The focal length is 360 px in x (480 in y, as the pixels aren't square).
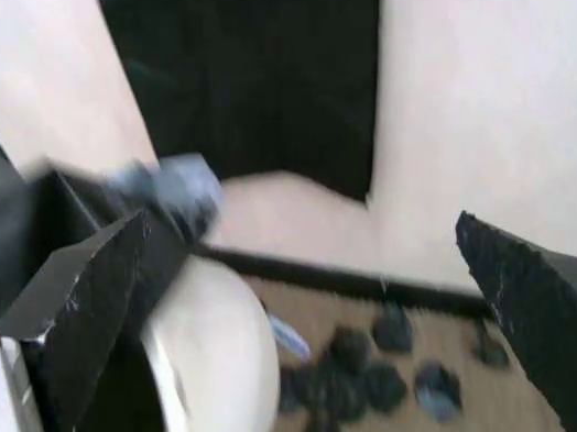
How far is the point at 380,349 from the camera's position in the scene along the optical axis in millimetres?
595

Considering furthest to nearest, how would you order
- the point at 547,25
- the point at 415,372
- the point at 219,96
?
the point at 415,372 → the point at 219,96 → the point at 547,25

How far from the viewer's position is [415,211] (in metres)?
0.52

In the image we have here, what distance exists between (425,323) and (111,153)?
585mm

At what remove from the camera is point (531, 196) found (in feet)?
1.50

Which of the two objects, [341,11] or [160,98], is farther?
[160,98]

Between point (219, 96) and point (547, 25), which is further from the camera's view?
point (219, 96)

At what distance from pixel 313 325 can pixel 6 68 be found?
627 mm

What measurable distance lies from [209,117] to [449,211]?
34.0cm

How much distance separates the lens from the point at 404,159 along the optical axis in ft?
1.56

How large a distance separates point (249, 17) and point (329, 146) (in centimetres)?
15.2

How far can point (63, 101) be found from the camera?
57.7 cm

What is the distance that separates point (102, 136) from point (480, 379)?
67.4cm

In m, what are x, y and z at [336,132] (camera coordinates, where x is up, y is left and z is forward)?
(0.076, -0.056, 0.437)

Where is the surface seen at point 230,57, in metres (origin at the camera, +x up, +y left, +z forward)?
(0.139, 0.069, 0.411)

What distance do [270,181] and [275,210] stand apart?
46 mm

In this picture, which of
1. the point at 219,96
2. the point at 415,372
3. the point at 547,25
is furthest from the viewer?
the point at 415,372

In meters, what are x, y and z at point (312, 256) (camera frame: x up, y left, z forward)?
(-0.054, -0.040, 0.642)

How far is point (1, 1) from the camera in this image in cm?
49.2

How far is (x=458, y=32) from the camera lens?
37.5 centimetres

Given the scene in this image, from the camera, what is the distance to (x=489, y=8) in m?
0.36

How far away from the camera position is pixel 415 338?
0.59 meters
